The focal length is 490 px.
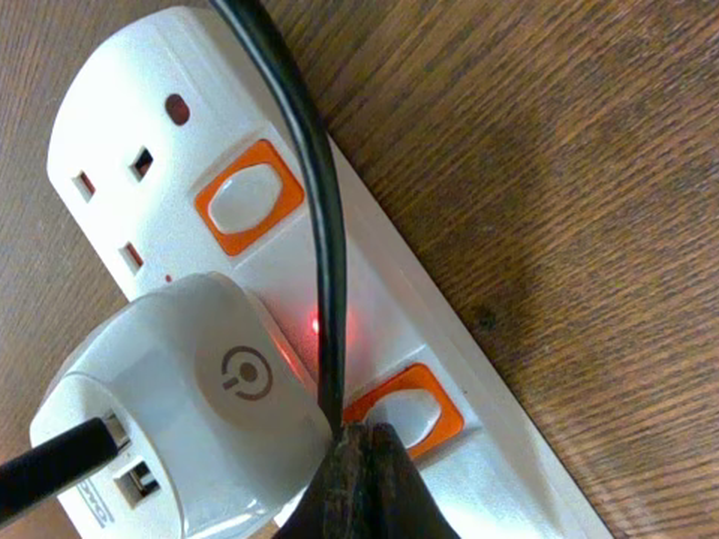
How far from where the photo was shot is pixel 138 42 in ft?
0.34

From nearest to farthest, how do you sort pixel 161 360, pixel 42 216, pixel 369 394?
pixel 161 360 < pixel 369 394 < pixel 42 216

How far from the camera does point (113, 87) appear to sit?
109 mm

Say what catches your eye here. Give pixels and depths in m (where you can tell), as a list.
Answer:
- white plug adapter (189, 404): 0.072 m
- strip (391, 285): 0.095 m
- black cable (316, 165)

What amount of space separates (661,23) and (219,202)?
0.282 ft

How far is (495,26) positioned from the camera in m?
0.09

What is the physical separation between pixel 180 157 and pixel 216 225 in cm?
1.7

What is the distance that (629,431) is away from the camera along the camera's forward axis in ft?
0.32

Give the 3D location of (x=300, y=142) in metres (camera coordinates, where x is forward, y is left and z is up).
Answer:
(0.084, 0.010, 0.022)

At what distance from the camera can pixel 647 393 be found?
93 mm

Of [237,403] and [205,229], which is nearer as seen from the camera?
[237,403]

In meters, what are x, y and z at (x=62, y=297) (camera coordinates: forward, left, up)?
(0.202, 0.123, -0.011)

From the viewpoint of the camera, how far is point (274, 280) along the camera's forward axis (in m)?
0.10

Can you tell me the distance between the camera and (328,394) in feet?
0.29

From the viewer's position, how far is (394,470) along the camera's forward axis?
0.232 ft

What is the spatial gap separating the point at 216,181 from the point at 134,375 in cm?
4.4

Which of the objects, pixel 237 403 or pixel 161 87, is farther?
pixel 161 87
